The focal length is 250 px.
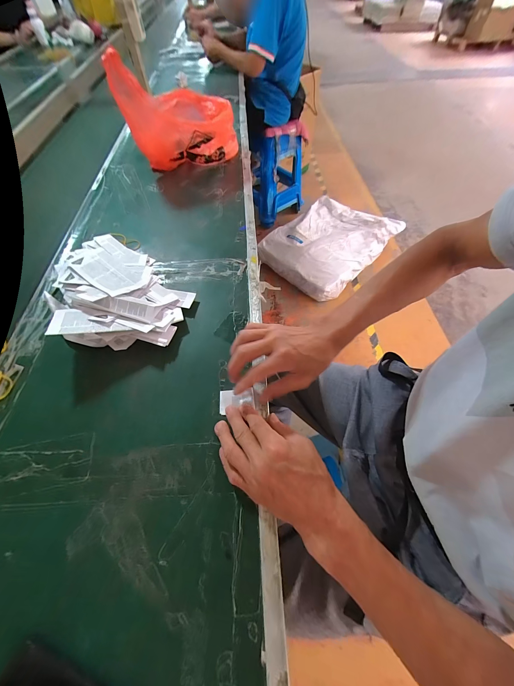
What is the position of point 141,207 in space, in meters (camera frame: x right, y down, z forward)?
(-0.278, -0.326, 0.609)

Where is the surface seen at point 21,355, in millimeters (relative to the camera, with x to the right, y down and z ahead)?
(-374, 20, 403)

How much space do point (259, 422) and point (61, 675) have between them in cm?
27.7

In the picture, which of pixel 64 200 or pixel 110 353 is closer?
pixel 110 353

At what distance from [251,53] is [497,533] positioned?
1688 millimetres

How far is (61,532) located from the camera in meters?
0.287

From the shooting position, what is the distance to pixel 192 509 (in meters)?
0.298

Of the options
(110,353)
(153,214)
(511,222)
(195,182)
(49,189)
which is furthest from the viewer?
(49,189)

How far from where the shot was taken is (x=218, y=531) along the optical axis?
11.23 inches

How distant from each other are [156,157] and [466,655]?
3.155 ft

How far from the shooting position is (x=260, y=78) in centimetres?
117.9

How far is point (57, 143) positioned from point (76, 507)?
1640 millimetres

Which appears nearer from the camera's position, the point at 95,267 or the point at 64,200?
the point at 95,267

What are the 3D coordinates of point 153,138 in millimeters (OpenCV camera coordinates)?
(-246, -487, 602)

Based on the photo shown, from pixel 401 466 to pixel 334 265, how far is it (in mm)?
1130

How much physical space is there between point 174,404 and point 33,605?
0.230 meters

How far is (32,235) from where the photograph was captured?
145.7 centimetres

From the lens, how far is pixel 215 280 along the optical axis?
488 millimetres

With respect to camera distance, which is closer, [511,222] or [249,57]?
[511,222]

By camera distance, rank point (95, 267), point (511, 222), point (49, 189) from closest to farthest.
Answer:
point (511, 222)
point (95, 267)
point (49, 189)

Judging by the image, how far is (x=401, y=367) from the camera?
1.524 ft

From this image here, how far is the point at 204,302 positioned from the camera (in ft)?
1.502

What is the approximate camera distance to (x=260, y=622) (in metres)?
0.249
